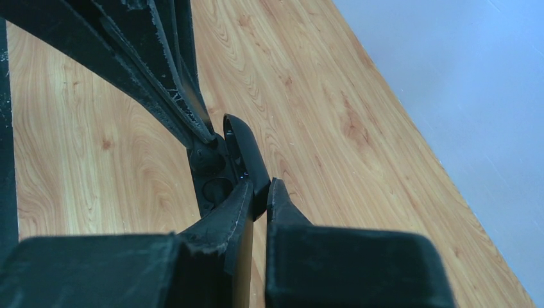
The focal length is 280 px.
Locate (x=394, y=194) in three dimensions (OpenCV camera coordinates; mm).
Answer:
(230, 78, 505)

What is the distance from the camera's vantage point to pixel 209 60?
54.6 cm

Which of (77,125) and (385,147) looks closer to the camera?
(77,125)

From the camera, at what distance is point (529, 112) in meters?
0.41

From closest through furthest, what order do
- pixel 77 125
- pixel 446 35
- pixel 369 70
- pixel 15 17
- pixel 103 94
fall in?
pixel 15 17, pixel 77 125, pixel 103 94, pixel 446 35, pixel 369 70

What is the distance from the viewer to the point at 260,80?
0.55 meters

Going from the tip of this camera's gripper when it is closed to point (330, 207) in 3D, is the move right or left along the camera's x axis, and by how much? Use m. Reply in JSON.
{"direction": "right", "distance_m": 0.108}

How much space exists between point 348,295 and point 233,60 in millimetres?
575

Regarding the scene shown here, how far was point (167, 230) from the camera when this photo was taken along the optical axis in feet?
1.28

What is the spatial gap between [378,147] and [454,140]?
144 mm

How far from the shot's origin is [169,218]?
0.40 m

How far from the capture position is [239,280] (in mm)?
73

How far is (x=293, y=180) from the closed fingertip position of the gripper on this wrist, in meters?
0.33

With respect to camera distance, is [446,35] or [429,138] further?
[429,138]

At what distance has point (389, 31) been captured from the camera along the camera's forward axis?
0.60m

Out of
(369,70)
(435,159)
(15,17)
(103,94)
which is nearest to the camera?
(15,17)

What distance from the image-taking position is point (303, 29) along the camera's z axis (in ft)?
2.15

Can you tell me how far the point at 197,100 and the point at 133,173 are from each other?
32.6cm

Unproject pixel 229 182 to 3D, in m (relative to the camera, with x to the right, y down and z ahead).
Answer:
(-0.021, 0.016, 0.148)

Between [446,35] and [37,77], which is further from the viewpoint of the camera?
[446,35]

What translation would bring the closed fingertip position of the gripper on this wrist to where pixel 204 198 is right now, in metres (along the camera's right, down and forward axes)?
(-0.028, 0.006, -0.004)

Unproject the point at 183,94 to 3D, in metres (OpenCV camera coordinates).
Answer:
(-0.037, -0.025, 0.121)

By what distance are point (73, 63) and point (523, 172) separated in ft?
2.54

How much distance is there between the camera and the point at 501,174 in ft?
1.54

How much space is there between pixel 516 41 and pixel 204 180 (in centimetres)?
51.5

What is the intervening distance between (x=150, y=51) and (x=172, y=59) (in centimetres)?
1.1

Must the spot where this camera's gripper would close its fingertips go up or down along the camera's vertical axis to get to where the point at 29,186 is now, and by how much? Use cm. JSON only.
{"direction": "down", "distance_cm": 2.8}
